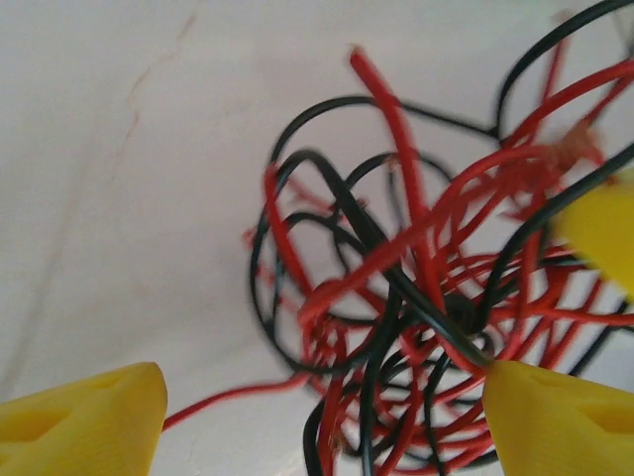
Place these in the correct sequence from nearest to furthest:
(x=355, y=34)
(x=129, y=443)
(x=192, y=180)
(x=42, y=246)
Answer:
(x=129, y=443) → (x=42, y=246) → (x=192, y=180) → (x=355, y=34)

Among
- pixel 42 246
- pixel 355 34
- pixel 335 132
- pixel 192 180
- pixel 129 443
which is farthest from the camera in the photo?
pixel 355 34

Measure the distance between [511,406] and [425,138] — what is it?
212 mm

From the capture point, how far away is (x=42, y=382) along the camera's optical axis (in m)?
0.14

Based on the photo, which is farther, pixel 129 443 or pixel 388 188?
pixel 388 188

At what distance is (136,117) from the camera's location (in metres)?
0.18

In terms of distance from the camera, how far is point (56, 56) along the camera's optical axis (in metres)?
0.17

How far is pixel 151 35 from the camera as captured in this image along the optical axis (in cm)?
18.7

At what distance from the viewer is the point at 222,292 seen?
7.11 inches

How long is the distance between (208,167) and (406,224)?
12.4 centimetres

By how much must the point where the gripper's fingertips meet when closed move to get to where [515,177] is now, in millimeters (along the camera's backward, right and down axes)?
(-12, 52, -51)

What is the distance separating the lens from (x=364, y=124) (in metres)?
0.24

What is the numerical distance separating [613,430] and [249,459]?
0.484ft

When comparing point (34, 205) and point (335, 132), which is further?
point (335, 132)

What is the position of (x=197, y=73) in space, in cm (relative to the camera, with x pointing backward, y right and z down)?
(-19.5, -6.0, -8.2)

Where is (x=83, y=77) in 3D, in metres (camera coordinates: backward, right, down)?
(-0.169, -0.103, -0.070)

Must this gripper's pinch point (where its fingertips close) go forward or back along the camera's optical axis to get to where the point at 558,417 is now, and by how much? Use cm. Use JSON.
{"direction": "back", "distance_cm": 2.7}

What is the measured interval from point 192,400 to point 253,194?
0.323 feet

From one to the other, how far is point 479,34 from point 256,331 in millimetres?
299

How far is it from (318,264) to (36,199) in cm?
12.8

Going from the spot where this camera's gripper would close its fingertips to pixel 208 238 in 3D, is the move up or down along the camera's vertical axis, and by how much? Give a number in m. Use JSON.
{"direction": "up", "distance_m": 0.034}

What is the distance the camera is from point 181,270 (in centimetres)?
17.4

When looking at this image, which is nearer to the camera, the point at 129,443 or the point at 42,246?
the point at 129,443

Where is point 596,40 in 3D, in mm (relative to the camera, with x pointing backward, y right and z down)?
(-423, 306, -216)

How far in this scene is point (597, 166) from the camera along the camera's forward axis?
0.10 metres

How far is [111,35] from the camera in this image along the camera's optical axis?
0.584 ft

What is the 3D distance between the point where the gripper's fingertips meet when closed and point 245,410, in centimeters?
9.9
